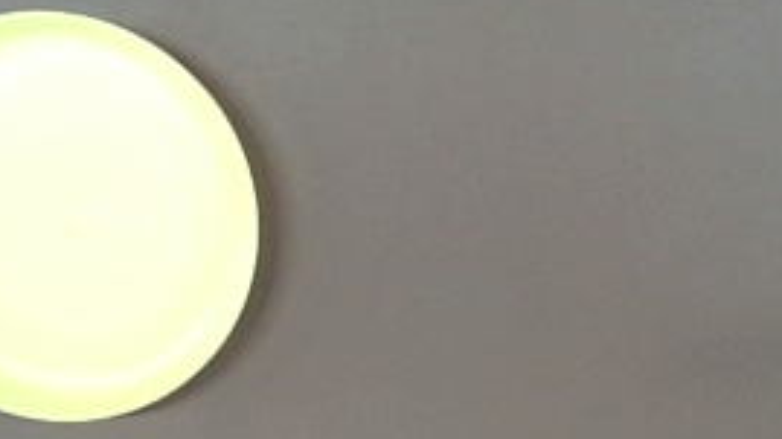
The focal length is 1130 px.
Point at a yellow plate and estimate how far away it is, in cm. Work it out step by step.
Position in the image: (50, 187)
Edges: (53, 13), (53, 420)
Size in the image = 420 - 13 = 407 px
Real size ~ 18.6 cm
Distance = focal length * real size / size in the image = 1130 * 18.6 / 407 = 51.6 cm
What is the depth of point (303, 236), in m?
0.527
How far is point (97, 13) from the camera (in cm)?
50.7
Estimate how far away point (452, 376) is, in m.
0.541
